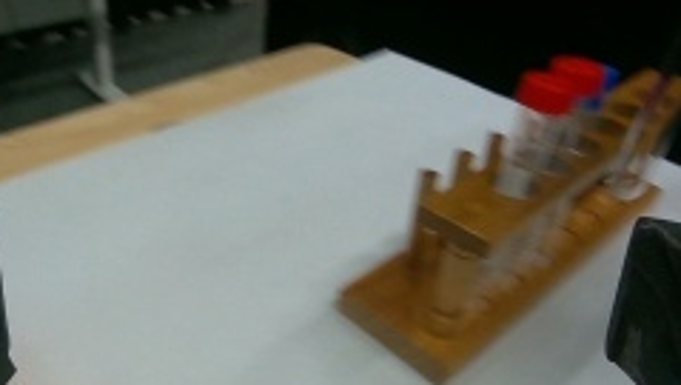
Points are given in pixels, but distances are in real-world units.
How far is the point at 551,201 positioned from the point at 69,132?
372 millimetres

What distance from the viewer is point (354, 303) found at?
1.025 feet

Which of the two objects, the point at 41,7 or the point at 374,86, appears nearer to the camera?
the point at 374,86

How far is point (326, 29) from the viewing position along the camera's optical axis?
1483mm

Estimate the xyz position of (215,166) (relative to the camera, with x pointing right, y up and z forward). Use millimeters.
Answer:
(-88, 18, 427)

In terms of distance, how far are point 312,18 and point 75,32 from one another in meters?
1.08

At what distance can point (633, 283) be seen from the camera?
3.42 inches

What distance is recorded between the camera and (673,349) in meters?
0.08

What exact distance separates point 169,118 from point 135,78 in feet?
5.03

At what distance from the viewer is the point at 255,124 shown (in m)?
0.49

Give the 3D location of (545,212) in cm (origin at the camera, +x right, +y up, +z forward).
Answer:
(8.6, -0.9, 28.1)

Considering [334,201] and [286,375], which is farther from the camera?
[334,201]

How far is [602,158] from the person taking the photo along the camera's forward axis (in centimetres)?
31.5

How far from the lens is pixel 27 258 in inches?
12.74

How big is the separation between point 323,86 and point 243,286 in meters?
0.27

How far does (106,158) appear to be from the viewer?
16.51 inches

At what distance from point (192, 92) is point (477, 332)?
1.195ft

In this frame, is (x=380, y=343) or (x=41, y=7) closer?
(x=380, y=343)

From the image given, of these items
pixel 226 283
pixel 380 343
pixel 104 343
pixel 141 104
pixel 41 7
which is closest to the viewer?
pixel 104 343

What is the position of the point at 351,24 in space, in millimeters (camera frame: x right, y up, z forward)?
(20, 377, 1418)

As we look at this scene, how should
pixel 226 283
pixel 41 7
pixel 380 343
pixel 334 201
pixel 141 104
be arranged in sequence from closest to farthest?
pixel 380 343
pixel 226 283
pixel 334 201
pixel 141 104
pixel 41 7

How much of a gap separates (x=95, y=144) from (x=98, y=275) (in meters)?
0.18

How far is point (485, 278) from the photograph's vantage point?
0.30 m
